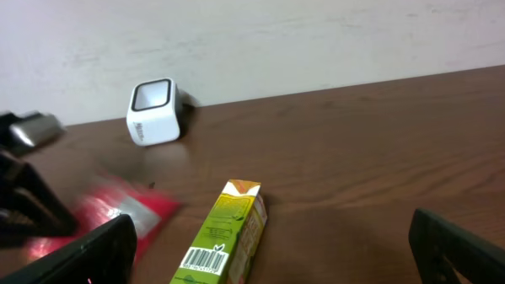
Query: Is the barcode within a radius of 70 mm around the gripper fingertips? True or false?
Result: False.
